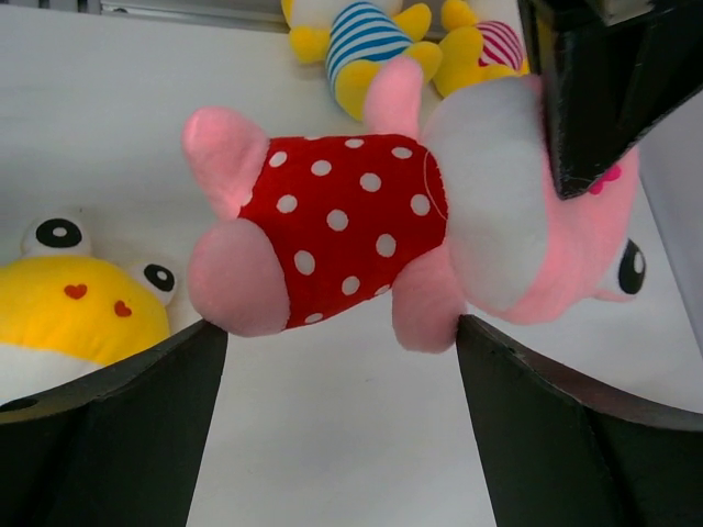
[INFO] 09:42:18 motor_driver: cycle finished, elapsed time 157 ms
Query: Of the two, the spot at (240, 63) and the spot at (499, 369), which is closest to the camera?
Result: the spot at (499, 369)
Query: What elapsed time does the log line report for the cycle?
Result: 157 ms
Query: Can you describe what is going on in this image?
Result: Black gripper fingers surround a plush toy in a polka-dot outfit above a white surface, with other plush toys lying nearby.
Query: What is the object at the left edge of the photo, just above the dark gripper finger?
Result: It is a yellow and white plush toy with bulging black-and-white eyes.
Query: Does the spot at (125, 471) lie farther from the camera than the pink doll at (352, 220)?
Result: no
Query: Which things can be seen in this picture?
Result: Several plush toys, black gripper fingers, a white surface
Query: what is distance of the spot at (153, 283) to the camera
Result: 11.6 in
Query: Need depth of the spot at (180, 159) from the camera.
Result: 14.4 in
